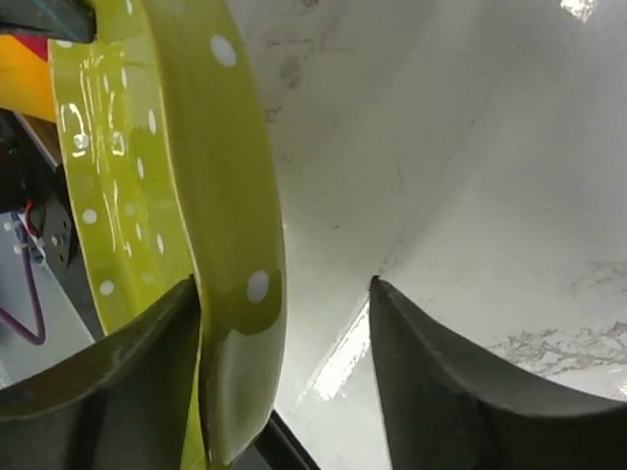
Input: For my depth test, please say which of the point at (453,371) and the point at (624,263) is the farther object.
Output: The point at (624,263).
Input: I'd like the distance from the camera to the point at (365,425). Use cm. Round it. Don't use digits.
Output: Twenty-five centimetres.
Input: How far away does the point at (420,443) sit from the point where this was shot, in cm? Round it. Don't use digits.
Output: Nine centimetres.
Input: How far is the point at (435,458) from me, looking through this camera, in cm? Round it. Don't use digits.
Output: Eight centimetres.
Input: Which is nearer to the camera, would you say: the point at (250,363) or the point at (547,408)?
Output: The point at (547,408).
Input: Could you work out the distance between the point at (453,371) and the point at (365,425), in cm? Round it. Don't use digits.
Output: Eighteen centimetres.
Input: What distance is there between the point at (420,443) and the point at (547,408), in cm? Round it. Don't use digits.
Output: Three centimetres.
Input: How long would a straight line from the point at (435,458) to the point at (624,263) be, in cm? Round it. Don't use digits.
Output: Ten centimetres.
